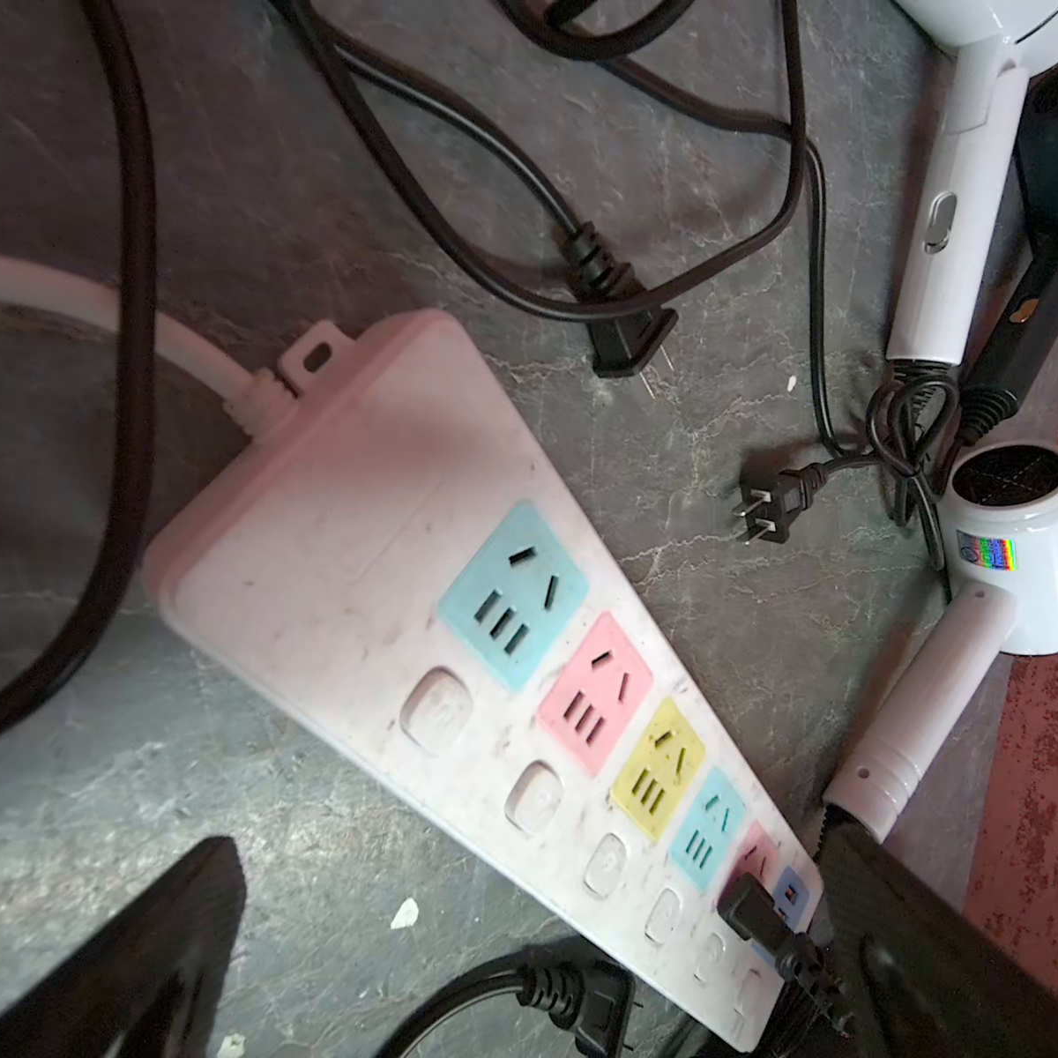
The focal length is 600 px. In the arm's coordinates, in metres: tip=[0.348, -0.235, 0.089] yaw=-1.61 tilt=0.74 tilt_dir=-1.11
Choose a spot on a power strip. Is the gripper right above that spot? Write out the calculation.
Power strip: at (388, 567)
Spot straight below the gripper: (404, 748)
Offset right in the picture ≈ -0.003 m
Offset up in the picture ≈ 0.039 m
Picture right, in the arm's axes = (cos(yaw), sin(yaw)) = (cos(-1.61), sin(-1.61)) = (-0.039, -0.999)
Picture up, in the arm's axes = (-sin(yaw), cos(yaw)) = (0.999, -0.039)
Move = offset right × picture right + offset up × picture up = -0.003 × (-0.039, -0.999) + 0.039 × (0.999, -0.039) = (0.039, 0.001) m
Target = tip + move = (0.348, -0.235) + (0.039, 0.001) = (0.387, -0.234) m
Distance to move = √(0.039² + 0.001²) = 0.039 m
Lined up (within 0.02 m)? 0.039 ≥ 0.02, so no
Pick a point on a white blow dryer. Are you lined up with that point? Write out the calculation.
White blow dryer: at (1017, 504)
Spot straight below the gripper: (404, 748)
Offset right in the picture ≈ 0.359 m
Offset up in the picture ≈ 0.027 m
Picture right, in the arm's axes = (cos(yaw), sin(yaw)) = (cos(-1.61), sin(-1.61)) = (-0.039, -0.999)
Picture up, in the arm's axes = (-sin(yaw), cos(yaw)) = (0.999, -0.039)
Move = offset right × picture right + offset up × picture up = 0.359 × (-0.039, -0.999) + 0.027 × (0.999, -0.039) = (0.013, -0.360) m
Target = tip + move = (0.348, -0.235) + (0.013, -0.360) = (0.361, -0.595) m
Distance to move = √(0.013² + (-0.360)²) = 0.360 m
Lined up (within 0.02 m)? 0.360 ≥ 0.02, so no
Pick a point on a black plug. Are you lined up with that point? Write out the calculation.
Black plug: at (581, 994)
Spot straight below the gripper: (404, 748)
Offset right in the picture ≈ 0.072 m
Offset up in the picture ≈ -0.115 m
Picture right, in the arm's axes = (cos(yaw), sin(yaw)) = (cos(-1.61), sin(-1.61)) = (-0.039, -0.999)
Picture up, in the arm's axes = (-sin(yaw), cos(yaw)) = (0.999, -0.039)
Move = offset right × picture right + offset up × picture up = 0.072 × (-0.039, -0.999) + (-0.115) × (0.999, -0.039) = (-0.118, -0.067) m
Target = tip + move = (0.348, -0.235) + (-0.118, -0.067) = (0.230, -0.302) m
Distance to move = √((-0.118)² + (-0.067)²) = 0.136 m
Lined up (within 0.02 m)? 0.136 ≥ 0.02, so no
